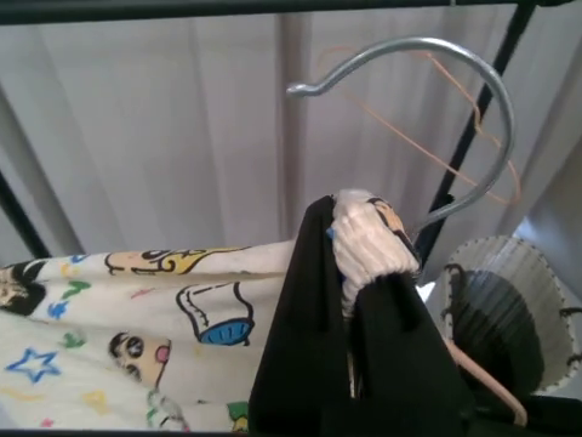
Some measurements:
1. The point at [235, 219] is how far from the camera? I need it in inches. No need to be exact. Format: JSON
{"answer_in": 44}
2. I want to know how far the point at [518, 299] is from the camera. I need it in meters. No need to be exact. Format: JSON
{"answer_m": 1.14}
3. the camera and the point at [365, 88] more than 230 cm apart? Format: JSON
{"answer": false}
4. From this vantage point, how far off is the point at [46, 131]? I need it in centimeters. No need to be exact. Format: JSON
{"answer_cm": 81}
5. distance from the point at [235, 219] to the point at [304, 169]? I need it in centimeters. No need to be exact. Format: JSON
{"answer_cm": 24}
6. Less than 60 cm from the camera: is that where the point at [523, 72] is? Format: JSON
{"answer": false}
